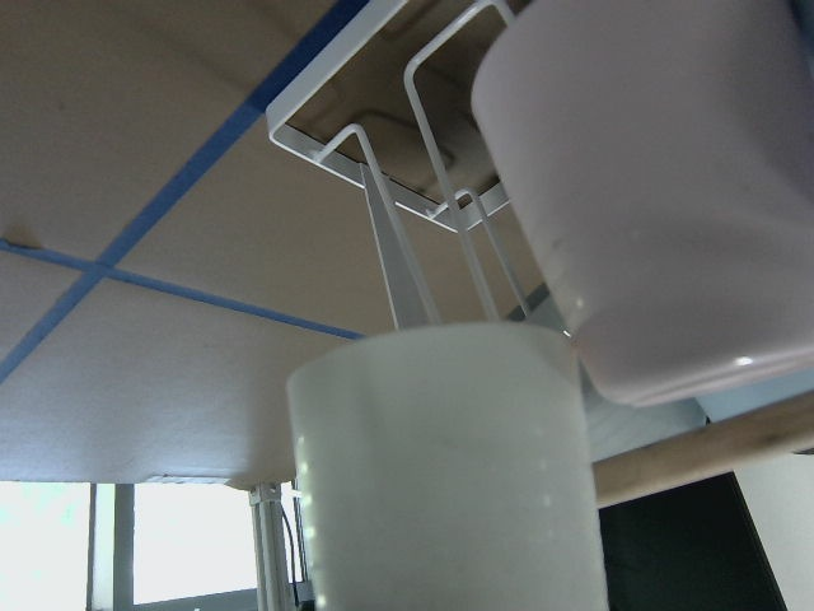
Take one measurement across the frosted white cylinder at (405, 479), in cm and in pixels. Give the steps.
Physical size ≈ 5.5 cm
Endpoints: (304, 491), (589, 460)
Apparent size = √((589 - 304)² + (491 - 460)²) = 287 px
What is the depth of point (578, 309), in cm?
12.2
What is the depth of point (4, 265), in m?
0.295
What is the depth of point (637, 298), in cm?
11.0
